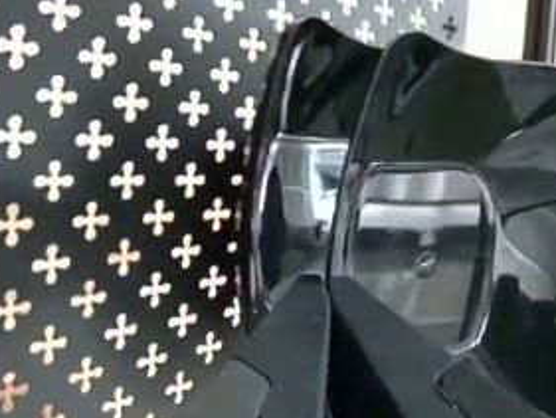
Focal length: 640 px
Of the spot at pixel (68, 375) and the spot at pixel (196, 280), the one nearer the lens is the spot at pixel (68, 375).
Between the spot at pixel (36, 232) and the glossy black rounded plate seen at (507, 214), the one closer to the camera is the spot at pixel (36, 232).
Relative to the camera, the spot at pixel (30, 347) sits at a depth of 122 millimeters.
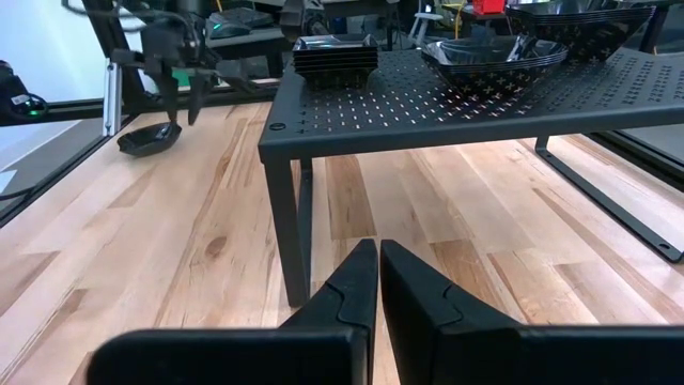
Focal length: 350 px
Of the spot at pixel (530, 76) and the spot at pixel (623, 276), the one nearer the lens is the spot at pixel (530, 76).
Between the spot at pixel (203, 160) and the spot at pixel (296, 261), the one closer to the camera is the spot at pixel (296, 261).
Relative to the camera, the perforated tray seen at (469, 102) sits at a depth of 226 millimeters.
